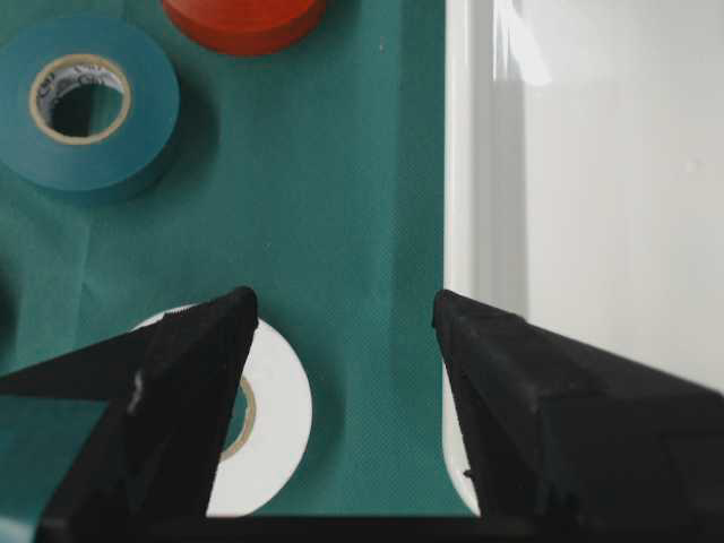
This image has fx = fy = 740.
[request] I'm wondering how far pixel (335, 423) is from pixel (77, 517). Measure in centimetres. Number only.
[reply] 19.6
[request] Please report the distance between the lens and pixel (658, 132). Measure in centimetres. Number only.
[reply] 30.8
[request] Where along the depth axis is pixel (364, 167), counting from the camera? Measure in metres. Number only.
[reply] 0.294
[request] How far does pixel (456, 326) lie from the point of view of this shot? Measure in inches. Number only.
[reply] 5.2
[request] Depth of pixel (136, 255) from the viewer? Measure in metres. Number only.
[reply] 0.279
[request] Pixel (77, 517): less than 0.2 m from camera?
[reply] yes
